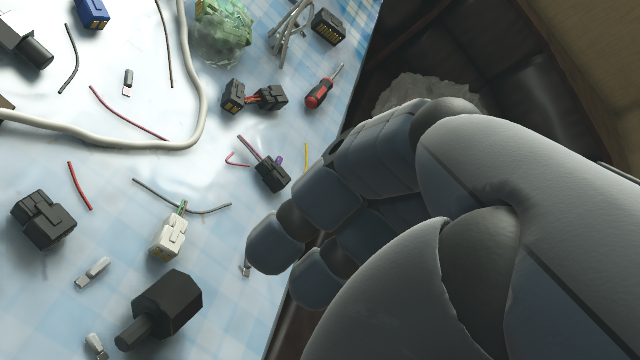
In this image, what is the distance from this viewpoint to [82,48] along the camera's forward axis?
15.20 inches

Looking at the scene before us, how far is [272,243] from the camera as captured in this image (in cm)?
15.7

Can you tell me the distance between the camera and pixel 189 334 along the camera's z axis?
34.2 centimetres

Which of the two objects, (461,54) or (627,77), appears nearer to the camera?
(461,54)

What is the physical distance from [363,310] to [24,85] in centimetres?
34.1

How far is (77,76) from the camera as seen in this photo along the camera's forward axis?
372mm

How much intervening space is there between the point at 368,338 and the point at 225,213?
0.35 meters

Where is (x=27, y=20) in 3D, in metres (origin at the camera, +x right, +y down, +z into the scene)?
(-0.205, -0.112, 0.364)

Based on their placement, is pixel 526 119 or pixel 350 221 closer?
pixel 350 221

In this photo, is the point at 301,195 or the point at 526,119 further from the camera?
the point at 526,119

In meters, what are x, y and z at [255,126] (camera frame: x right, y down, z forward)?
(-0.060, -0.050, 0.484)

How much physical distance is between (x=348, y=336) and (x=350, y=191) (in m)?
0.08

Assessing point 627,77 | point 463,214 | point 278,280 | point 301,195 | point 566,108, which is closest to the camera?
point 463,214

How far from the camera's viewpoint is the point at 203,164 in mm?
418

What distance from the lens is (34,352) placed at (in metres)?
0.28

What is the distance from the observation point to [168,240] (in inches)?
13.55

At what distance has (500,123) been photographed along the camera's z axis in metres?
0.10

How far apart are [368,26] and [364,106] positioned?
20.46 inches

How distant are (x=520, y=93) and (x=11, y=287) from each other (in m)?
1.28

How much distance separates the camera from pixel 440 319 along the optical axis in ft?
0.23

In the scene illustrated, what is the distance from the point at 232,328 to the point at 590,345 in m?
0.34

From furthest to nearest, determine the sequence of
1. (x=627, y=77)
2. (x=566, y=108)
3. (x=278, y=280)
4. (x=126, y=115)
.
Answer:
(x=627, y=77) > (x=566, y=108) > (x=278, y=280) > (x=126, y=115)

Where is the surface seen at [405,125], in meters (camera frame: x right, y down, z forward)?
(0.020, -0.013, 0.123)
